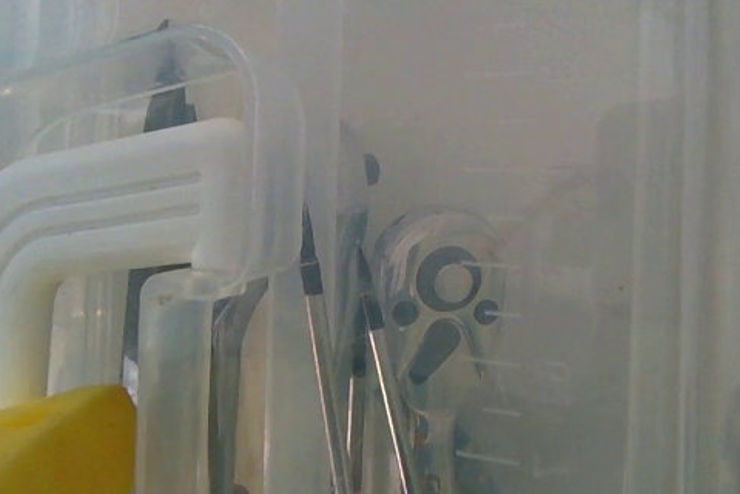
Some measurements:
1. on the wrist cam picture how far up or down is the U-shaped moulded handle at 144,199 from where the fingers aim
Up by 0.04 m.
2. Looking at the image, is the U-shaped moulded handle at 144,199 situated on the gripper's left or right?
Left.
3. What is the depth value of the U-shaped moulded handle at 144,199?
0.08 m.
